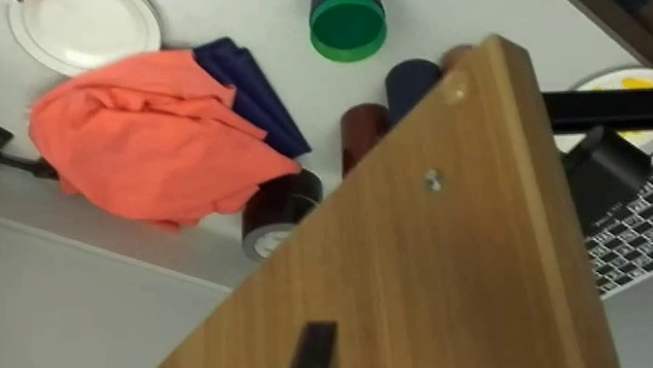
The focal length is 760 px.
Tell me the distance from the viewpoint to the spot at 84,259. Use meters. 1.000 m
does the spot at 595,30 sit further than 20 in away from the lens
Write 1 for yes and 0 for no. 1
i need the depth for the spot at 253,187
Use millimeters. 1020 mm
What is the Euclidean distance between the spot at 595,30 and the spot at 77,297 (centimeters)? 71.0 cm
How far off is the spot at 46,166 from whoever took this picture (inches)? 40.0 in
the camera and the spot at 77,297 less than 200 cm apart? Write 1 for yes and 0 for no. 1
